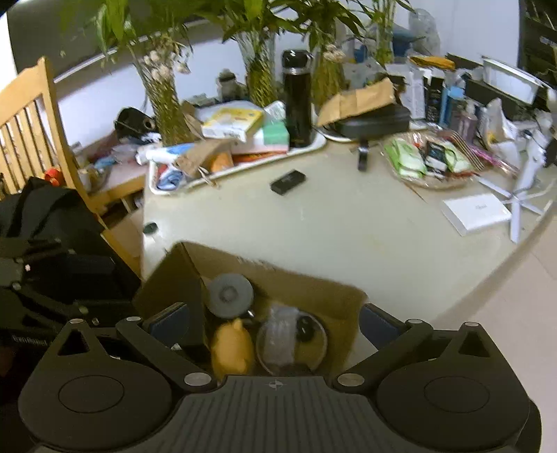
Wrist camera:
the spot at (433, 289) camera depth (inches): 12.4
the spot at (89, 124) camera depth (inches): 35.0
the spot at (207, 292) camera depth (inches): 11.5
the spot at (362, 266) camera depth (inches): 14.1
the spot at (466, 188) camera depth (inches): 18.2
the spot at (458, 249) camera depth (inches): 14.1
